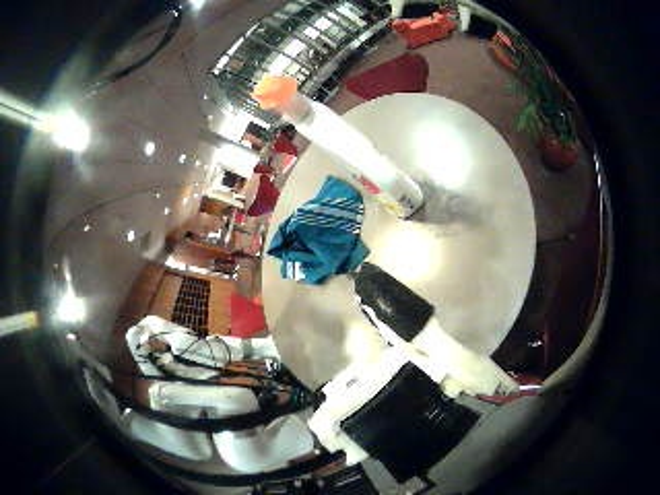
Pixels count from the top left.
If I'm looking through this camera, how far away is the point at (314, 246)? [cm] 36 cm.
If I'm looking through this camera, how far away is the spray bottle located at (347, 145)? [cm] 15 cm.
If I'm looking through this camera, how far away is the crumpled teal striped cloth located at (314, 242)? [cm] 36 cm.
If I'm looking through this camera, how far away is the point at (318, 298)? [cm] 39 cm.
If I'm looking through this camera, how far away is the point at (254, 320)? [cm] 120 cm.
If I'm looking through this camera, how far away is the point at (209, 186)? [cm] 424 cm.
